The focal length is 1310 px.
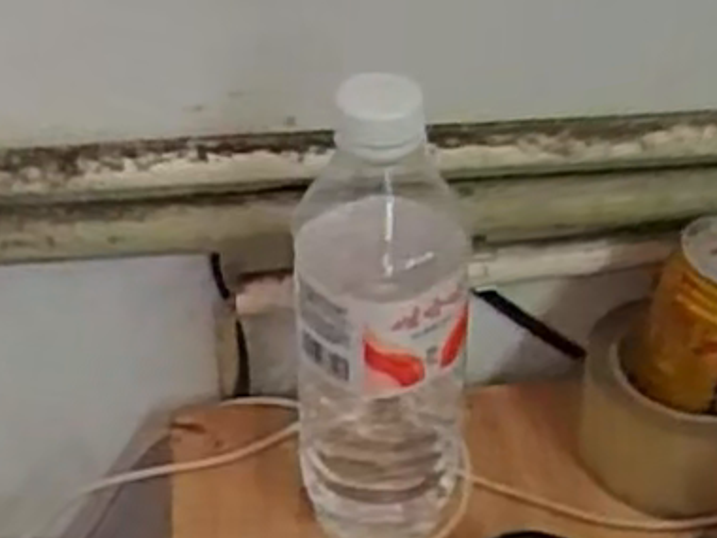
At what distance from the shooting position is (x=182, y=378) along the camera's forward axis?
2.169 ft

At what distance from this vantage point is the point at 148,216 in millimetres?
580

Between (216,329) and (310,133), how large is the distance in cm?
11.7

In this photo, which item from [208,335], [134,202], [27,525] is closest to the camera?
[134,202]

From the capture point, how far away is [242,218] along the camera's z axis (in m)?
0.581

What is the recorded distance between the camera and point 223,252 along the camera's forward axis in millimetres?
591

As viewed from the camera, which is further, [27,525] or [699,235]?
[27,525]

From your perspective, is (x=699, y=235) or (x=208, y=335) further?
(x=208, y=335)

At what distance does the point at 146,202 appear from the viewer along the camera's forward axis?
1.898ft

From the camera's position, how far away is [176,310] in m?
0.632

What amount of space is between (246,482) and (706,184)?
0.850 ft

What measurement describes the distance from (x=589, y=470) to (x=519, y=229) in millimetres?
119

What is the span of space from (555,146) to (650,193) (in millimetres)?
57

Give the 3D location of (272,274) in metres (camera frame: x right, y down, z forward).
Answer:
(-0.040, 0.003, 0.618)

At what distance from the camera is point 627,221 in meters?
0.617

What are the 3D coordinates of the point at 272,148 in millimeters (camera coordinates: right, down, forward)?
(-37, -52, 572)

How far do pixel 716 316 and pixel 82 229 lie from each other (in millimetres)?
274

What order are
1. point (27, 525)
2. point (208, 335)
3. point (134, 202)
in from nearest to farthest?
1. point (134, 202)
2. point (208, 335)
3. point (27, 525)

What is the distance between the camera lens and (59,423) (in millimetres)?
670

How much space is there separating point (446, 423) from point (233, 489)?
118 millimetres

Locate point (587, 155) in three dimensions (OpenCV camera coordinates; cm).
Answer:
(10.5, -5.2, 59.2)

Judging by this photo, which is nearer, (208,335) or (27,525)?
(208,335)

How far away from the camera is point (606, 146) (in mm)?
590
